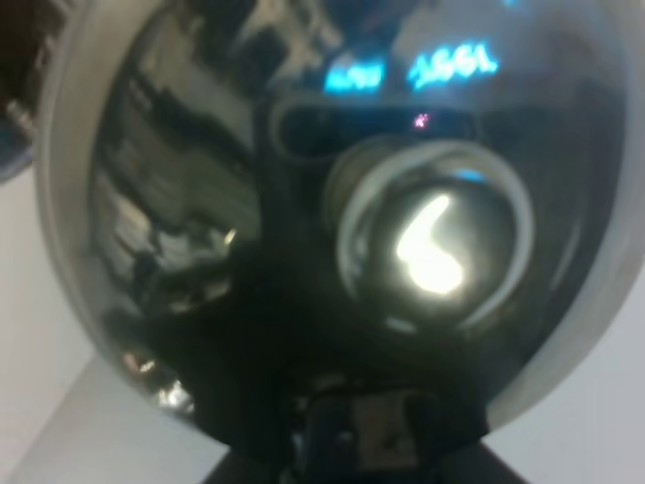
the spot at pixel [2, 291] or the spot at pixel [626, 393] nearer to camera
I'd say the spot at pixel [2, 291].

Between the spot at pixel [626, 393] and the spot at pixel [2, 291], what's the distance (centimetres)?
I get 41.1 centimeters.

